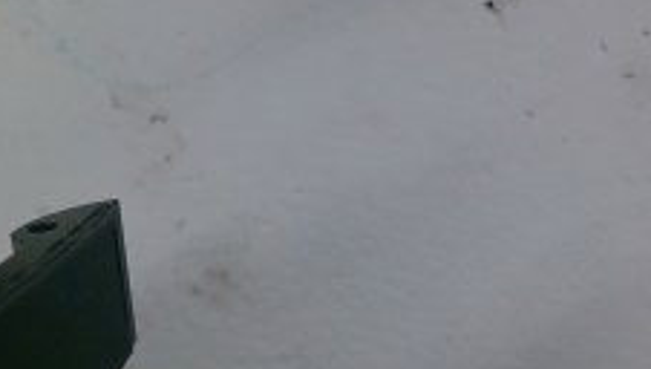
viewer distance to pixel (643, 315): 16 centimeters
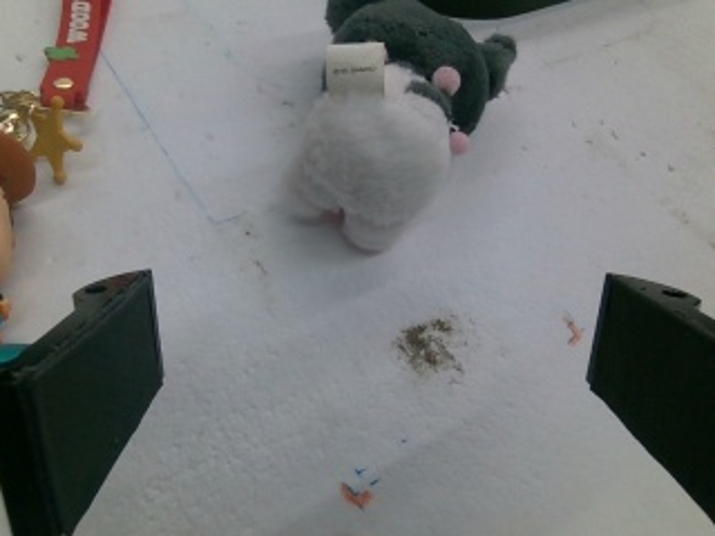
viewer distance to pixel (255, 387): 15 centimeters
